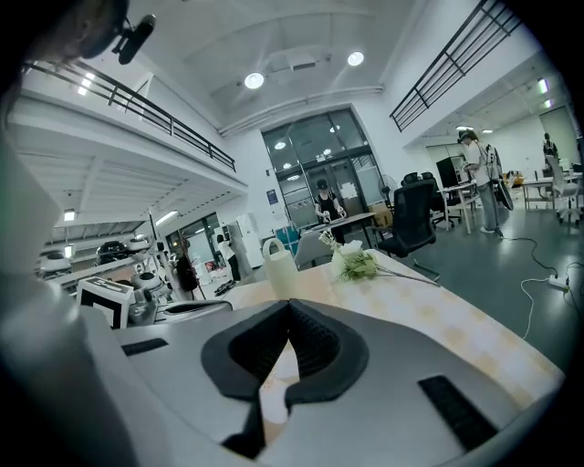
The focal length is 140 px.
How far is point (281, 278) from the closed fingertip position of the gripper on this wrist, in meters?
0.149

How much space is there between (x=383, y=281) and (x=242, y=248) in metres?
4.286

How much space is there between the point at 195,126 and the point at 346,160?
15.515 ft

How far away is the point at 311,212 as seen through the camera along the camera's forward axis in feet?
14.296

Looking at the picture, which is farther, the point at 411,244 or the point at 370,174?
the point at 370,174

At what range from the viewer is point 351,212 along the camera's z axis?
437.3 centimetres

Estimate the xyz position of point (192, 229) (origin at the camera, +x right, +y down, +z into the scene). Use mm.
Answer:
(-3883, -80, 4911)

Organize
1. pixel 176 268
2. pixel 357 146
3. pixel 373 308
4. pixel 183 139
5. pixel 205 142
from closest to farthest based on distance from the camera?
1. pixel 373 308
2. pixel 176 268
3. pixel 183 139
4. pixel 205 142
5. pixel 357 146

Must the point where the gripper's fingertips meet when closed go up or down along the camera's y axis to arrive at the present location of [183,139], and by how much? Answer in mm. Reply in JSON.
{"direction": "up", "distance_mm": 1980}

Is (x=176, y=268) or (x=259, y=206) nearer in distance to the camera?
(x=176, y=268)

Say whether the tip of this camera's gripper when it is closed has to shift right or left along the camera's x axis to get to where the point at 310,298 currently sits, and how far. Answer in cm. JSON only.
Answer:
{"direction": "right", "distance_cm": 7.2}

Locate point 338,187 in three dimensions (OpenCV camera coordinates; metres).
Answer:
(1.631, -1.474, 4.358)

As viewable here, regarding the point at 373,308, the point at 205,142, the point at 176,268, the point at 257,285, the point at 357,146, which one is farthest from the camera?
the point at 357,146

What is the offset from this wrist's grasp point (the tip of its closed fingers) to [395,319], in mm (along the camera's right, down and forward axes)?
(211, 117, 92)

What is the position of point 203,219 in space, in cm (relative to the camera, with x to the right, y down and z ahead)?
(-335.6, -46.9, 485.4)

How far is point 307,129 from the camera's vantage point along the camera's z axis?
169.40 inches

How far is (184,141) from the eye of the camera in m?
2.167

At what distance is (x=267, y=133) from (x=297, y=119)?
1.218m

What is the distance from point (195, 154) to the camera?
202.5 centimetres

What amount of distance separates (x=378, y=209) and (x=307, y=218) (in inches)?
89.93

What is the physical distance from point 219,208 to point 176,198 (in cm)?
166.3

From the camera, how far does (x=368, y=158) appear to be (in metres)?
4.185

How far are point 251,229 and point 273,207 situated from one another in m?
0.999

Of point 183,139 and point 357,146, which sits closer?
point 183,139

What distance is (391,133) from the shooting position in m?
3.582

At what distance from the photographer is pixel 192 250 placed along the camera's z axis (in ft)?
16.351

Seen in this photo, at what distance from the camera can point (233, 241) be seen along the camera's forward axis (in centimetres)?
423.7
